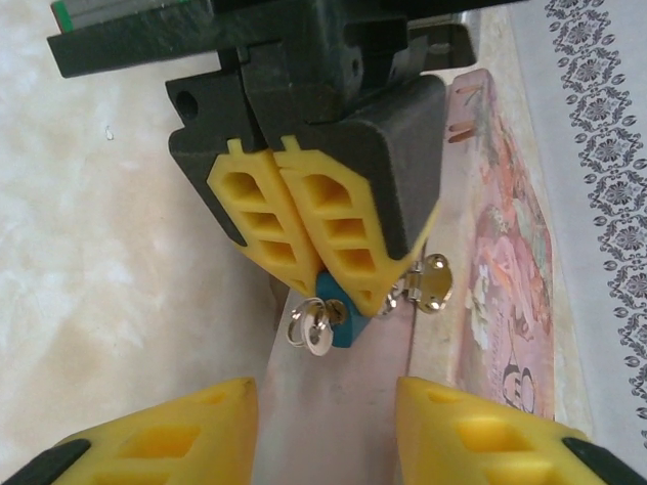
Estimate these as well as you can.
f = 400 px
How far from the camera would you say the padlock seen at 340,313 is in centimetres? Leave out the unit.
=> 12.1
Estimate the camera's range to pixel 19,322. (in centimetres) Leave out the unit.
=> 16.0
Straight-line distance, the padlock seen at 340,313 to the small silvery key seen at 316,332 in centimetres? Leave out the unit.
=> 0.9
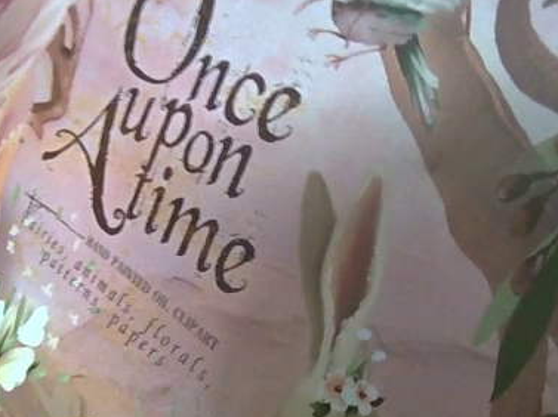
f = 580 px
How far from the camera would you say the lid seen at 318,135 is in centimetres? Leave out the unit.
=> 9.8
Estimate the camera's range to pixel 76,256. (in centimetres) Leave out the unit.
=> 13.5
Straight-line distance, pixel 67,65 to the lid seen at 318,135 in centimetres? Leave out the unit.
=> 7.9
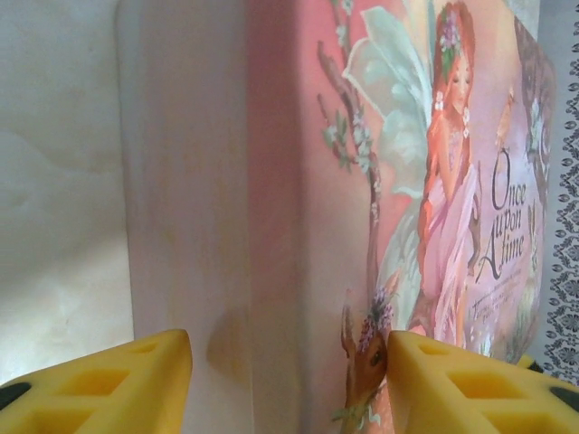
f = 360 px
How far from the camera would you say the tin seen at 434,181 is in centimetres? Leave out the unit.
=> 10.7
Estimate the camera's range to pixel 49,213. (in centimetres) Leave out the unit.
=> 10.9
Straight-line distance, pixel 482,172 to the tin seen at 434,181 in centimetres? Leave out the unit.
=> 4.7
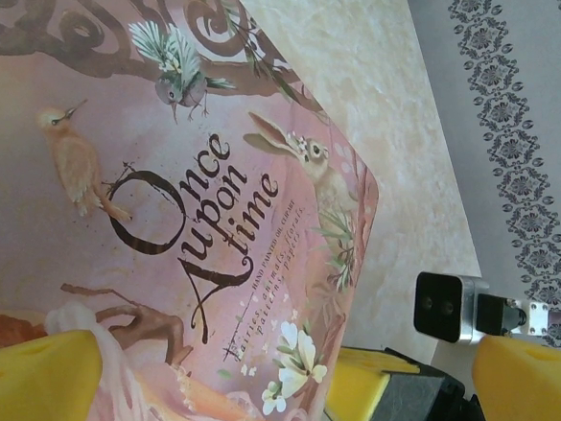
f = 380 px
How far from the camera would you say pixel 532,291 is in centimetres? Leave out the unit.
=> 59.9
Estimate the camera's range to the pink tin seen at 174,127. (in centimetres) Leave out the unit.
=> 13.7
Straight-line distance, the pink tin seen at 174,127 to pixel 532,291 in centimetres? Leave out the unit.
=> 66.2
